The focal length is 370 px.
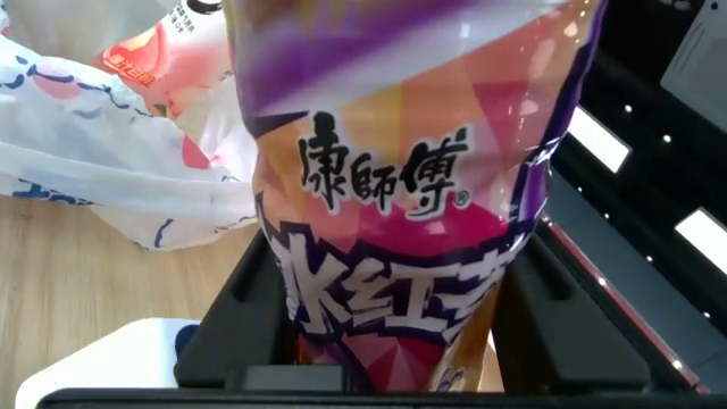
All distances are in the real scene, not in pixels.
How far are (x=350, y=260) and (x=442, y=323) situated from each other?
0.081ft

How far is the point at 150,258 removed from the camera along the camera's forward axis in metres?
0.244

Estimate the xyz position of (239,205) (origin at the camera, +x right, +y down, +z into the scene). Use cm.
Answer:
(-8.4, 0.1, 25.1)

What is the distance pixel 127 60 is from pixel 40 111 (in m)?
0.146

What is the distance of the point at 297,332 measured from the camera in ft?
0.265

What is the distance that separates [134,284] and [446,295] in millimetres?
213

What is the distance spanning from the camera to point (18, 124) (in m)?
0.140

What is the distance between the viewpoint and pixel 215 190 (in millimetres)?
228

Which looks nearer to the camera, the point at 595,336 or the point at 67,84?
the point at 595,336

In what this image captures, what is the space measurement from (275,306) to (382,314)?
0.075 ft

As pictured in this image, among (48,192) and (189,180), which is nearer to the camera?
(48,192)

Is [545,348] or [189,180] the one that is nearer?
[545,348]

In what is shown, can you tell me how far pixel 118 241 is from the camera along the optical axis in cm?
22.6

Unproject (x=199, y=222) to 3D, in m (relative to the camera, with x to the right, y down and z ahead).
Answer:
(-0.104, 0.012, 0.234)

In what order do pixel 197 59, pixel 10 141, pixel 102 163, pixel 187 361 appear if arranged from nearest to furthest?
pixel 187 361 < pixel 10 141 < pixel 102 163 < pixel 197 59

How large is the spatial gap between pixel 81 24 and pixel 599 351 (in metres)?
0.379

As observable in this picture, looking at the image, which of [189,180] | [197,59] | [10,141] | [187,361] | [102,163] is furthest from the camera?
[197,59]

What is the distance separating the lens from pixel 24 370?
0.472 feet

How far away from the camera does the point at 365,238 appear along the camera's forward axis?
0.205 feet

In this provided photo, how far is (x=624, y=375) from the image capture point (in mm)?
63

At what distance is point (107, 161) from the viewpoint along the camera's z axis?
169 millimetres

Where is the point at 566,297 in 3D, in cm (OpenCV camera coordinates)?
(4.4, 2.0, 8.0)
